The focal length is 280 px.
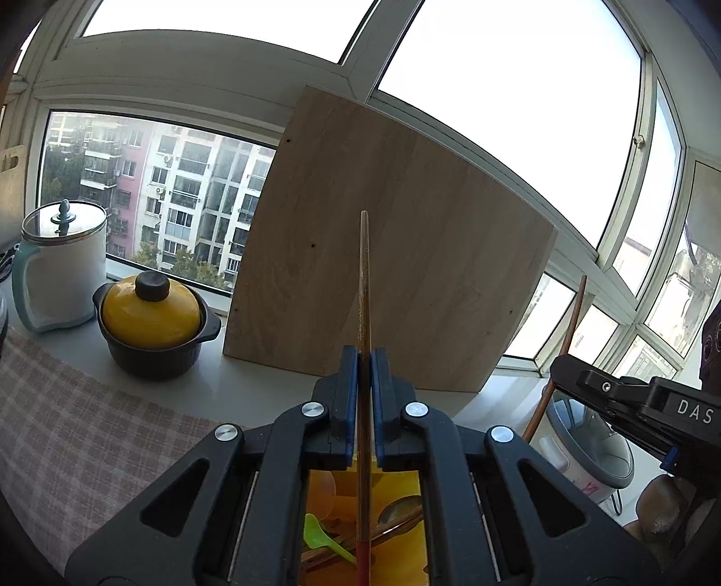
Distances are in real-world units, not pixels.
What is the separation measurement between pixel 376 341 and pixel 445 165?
29.8cm

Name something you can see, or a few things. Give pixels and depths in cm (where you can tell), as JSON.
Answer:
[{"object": "slender brown wooden chopstick", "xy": [364, 289]}, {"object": "metal spoon", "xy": [399, 507], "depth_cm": 18.6}]

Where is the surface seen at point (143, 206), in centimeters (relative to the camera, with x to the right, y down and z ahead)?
(-41.3, -14.7, 38.8)

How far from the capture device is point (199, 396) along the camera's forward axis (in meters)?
0.302

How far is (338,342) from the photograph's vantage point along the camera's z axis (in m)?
0.431

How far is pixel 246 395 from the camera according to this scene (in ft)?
1.127

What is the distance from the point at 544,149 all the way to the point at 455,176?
1.169 feet

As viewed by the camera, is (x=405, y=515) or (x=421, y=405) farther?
(x=405, y=515)

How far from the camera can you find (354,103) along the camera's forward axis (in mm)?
313

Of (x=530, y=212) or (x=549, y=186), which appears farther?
(x=549, y=186)

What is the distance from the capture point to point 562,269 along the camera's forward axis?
57.7 cm

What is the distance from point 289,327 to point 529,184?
596mm

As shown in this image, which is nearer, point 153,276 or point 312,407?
point 312,407

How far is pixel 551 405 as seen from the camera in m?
0.334

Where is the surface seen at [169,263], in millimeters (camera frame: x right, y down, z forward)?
(-378, -40, 449)

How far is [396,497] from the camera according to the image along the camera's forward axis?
0.197m

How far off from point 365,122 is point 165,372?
420mm

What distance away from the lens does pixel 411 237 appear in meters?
0.401
